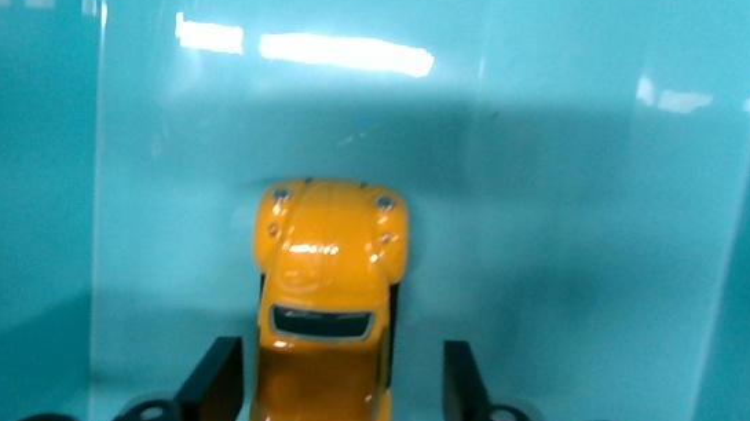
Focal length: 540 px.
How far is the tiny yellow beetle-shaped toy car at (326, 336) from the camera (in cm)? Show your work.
Real span ~ 4.1 cm
Endpoints: (259, 333), (392, 340)
Span in pixels = sqrt((392 - 259)**2 + (340 - 333)**2) = 133 px
Depth = focal length * real span / span in pixels = 540 * 4.1 / 133 = 16.6 cm
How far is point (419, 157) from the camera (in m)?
0.185
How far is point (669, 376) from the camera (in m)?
0.196
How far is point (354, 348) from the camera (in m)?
0.157
